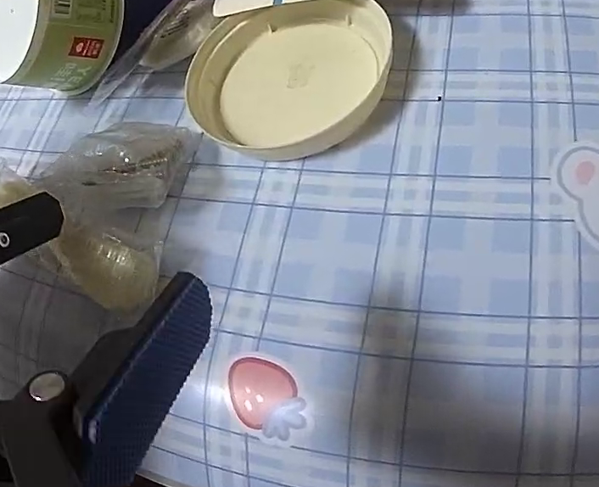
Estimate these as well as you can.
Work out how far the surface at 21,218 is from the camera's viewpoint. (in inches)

~7.0 inches

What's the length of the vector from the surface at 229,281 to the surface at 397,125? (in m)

~0.087 meters

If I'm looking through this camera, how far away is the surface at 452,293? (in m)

~0.163 meters

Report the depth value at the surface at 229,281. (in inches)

~7.5 inches

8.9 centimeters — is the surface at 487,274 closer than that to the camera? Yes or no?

No

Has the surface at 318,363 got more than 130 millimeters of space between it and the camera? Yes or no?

Yes

